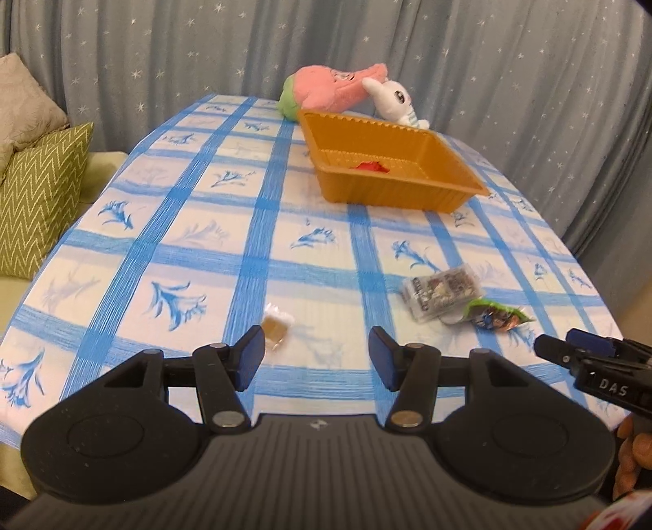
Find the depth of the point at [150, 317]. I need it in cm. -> Around 22 centimetres.
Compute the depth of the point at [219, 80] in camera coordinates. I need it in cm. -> Around 75 centimetres.
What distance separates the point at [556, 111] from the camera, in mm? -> Around 800 millimetres.
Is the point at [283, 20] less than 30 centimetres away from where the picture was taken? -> Nope.
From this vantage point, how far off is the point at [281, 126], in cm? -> Around 59 centimetres.
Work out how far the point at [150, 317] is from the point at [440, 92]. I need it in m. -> Around 0.91 metres.
